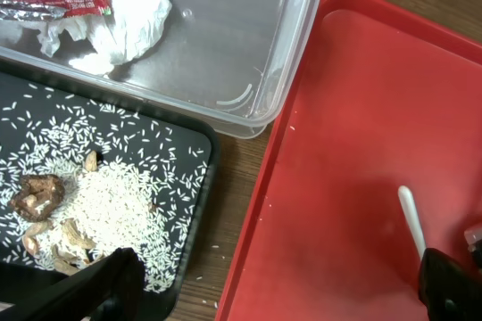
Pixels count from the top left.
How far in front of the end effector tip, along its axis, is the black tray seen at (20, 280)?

Approximately 11.1 cm.

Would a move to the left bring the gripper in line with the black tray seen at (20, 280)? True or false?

True

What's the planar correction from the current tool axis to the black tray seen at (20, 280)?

23.3 cm left, 13.5 cm down.

